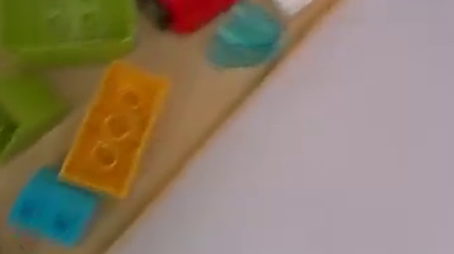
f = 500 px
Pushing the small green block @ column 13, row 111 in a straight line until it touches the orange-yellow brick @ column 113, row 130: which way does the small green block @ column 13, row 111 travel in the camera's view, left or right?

right

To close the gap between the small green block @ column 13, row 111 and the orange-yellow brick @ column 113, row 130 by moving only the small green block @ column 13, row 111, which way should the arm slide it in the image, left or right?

right

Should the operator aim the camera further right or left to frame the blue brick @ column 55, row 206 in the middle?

left

